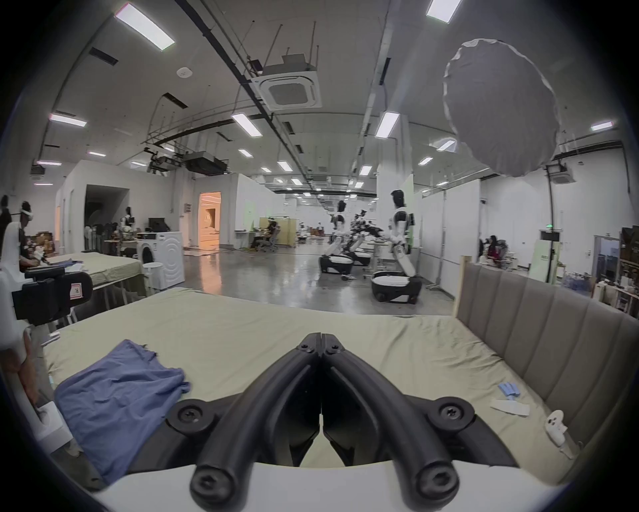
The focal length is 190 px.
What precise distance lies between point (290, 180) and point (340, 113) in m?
3.788

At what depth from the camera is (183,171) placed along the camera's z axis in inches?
226.75

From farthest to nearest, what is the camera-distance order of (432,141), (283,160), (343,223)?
(283,160), (432,141), (343,223)

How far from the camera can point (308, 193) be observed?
26.372ft

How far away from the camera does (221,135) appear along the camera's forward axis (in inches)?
260.79

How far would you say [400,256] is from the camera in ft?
7.984

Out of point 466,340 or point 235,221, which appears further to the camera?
point 235,221

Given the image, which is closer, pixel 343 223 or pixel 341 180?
pixel 343 223

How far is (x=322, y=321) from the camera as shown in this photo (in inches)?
36.12

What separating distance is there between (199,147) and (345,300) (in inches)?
321.18

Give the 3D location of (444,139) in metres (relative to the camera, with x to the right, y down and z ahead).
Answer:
(4.883, -4.534, 5.398)

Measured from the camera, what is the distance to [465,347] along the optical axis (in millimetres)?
601

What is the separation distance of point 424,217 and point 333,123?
499.2cm

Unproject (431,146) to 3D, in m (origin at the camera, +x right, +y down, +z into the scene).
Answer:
(4.418, -4.352, 5.822)

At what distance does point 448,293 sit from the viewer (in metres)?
2.614

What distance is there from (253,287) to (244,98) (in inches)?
194.14

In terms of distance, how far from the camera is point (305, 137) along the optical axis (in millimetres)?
7107

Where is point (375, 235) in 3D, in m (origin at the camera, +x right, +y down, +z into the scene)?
(0.725, -0.268, 2.353)

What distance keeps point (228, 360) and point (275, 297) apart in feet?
6.536

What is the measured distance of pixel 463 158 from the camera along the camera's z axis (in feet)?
20.217

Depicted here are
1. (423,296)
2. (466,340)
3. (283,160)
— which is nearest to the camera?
(466,340)

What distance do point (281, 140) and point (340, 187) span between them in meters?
4.040
